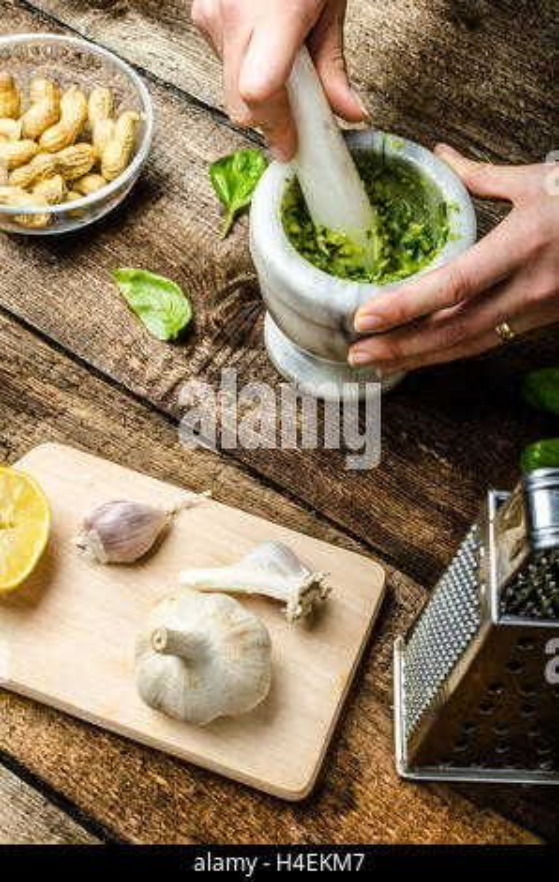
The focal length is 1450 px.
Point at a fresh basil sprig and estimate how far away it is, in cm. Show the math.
Position in the image: (237, 181)
Edge pixels: (220, 237), (246, 151)
Size in the image = sqrt((246 - 220)^2 + (237 - 151)^2) = 90 px
Real size: about 5.4 cm
Distance = focal length * real size / size in the image = 1450 * 5.4 / 90 = 87.0 cm
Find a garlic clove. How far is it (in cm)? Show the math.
Position in the image: (265, 578)
Edge pixels: (182, 571), (331, 588)
Size in the image = sqrt((331 - 182)^2 + (588 - 571)^2) = 150 px
Real size: about 7.7 cm
Distance = focal length * real size / size in the image = 1450 * 7.7 / 150 = 74.4 cm
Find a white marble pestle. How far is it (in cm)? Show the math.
Position in the image: (329, 164)
Edge pixels: (295, 59), (366, 269)
Size in the image = sqrt((366 - 295)^2 + (269 - 59)^2) = 222 px
Real size: about 11.0 cm
Distance = focal length * real size / size in the image = 1450 * 11.0 / 222 = 71.8 cm
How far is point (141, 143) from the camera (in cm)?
87.7
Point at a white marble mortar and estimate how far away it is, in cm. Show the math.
Position in the image: (331, 297)
Edge pixels: (278, 370), (415, 145)
Size in the image = sqrt((415 - 278)^2 + (370 - 145)^2) = 263 px
Real size: about 13.3 cm
Distance = focal length * real size / size in the image = 1450 * 13.3 / 263 = 73.3 cm
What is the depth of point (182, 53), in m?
0.920
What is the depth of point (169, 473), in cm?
79.8
